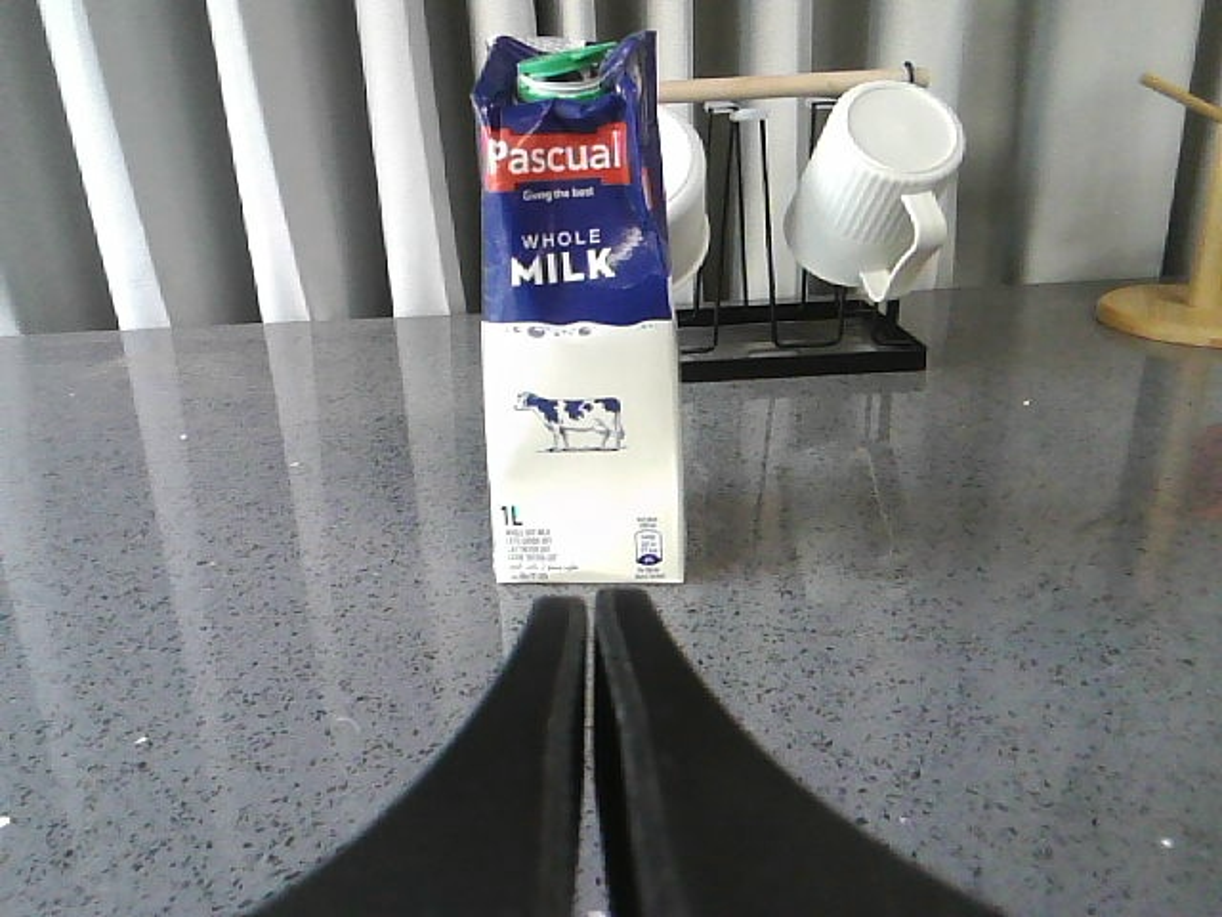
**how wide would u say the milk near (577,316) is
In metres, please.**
0.065 m

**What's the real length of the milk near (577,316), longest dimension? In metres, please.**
0.190 m

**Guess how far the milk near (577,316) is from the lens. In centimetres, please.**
31.8 cm

